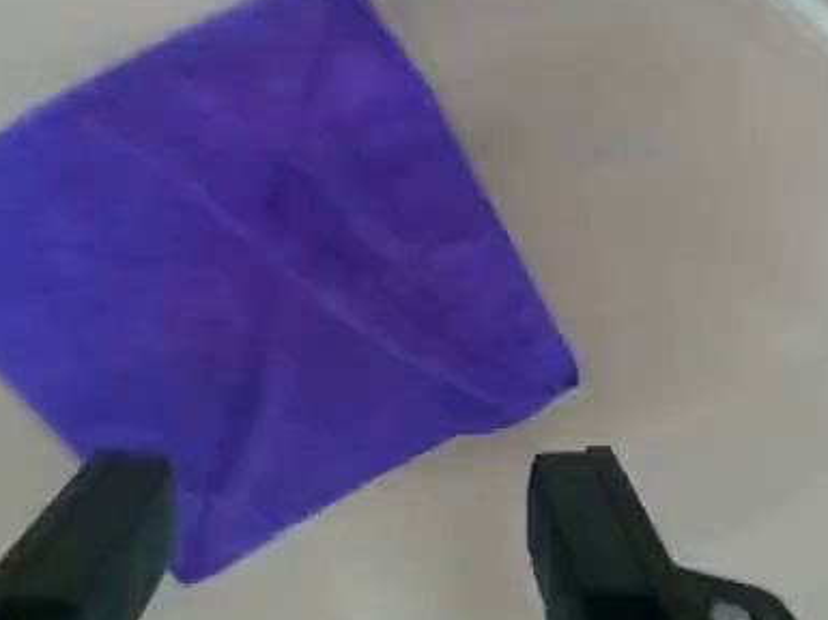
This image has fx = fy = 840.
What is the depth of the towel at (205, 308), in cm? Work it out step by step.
Actual size ≈ 27.5 cm
Endpoints: (35, 411), (463, 154)
Size in the image = √((463 - 35)² + (411 - 154)²) = 499 px
Depth = focal length × actual size / size in the image = 840 × 27.5 / 499 = 46.3 cm
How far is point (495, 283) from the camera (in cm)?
46.5
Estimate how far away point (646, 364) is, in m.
0.496
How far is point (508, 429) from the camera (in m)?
0.501
